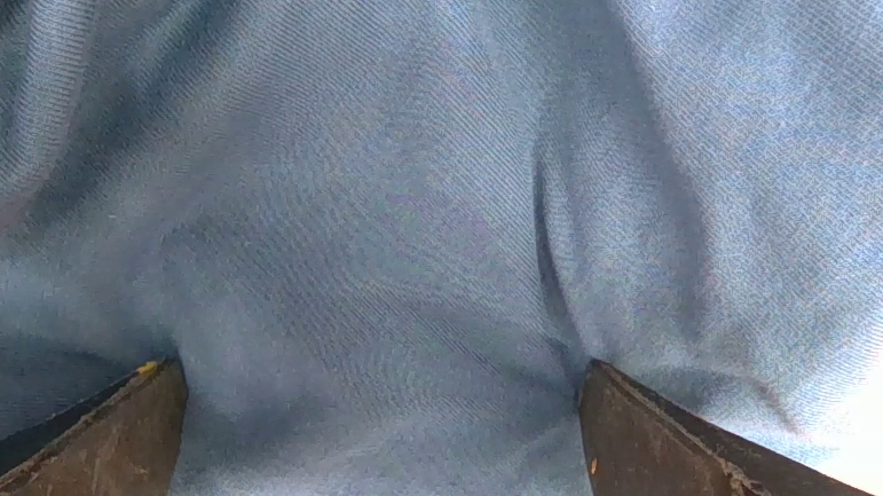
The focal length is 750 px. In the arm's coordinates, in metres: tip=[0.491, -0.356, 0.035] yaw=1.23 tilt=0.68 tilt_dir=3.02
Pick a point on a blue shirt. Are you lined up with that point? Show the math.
Blue shirt: pixel (367, 182)
Where the gripper would land, going straight down: (382, 387)
Gap right in the image ≈ -0.001 m
Gap up in the image ≈ 0.041 m
Image right, in the arm's axes = (cos(yaw), sin(yaw)) = (cos(1.23), sin(1.23)) = (0.334, 0.942)
Image up, in the arm's axes = (-sin(yaw), cos(yaw)) = (-0.942, 0.334)
Move = gap right × image right + gap up × image up = -0.001 × (0.334, 0.942) + 0.041 × (-0.942, 0.334) = (-0.039, 0.013) m
New position = tip + move = (0.491, -0.356) + (-0.039, 0.013) = (0.452, -0.343) m
Distance to move = √((-0.039)² + 0.013²) = 0.041 m
Lined up (within 0.02 m)? 0.041 ≥ 0.02, so no
